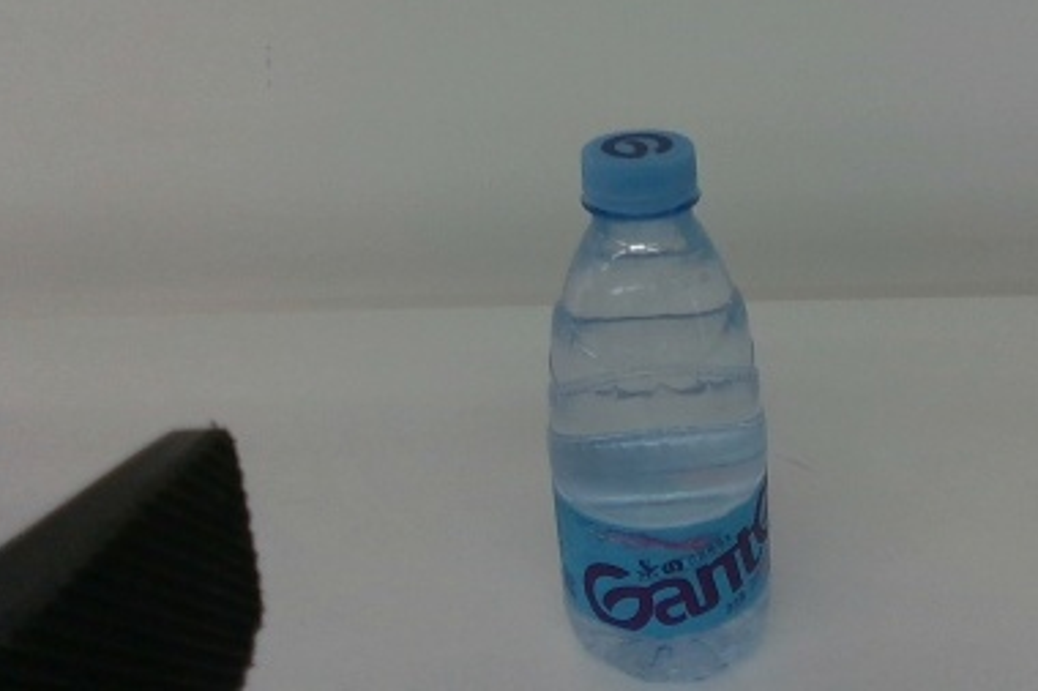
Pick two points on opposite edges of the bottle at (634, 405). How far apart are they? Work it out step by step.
Real size: about 5.8 cm
Endpoints: (551, 409), (761, 401)
Size in pixels = sqrt((761 - 551)^2 + (409 - 401)^2) = 210 px
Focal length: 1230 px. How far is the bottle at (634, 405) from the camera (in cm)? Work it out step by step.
Distance = focal length * real size / size in pixels = 1230 * 5.8 / 210 = 34.0 cm
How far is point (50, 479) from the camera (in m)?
0.47
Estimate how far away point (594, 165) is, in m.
0.32
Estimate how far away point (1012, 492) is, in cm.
46.2
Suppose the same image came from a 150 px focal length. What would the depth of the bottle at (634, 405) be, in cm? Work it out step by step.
Distance = focal length * real size / size in pixels = 150 * 5.8 / 210 = 4.1 cm
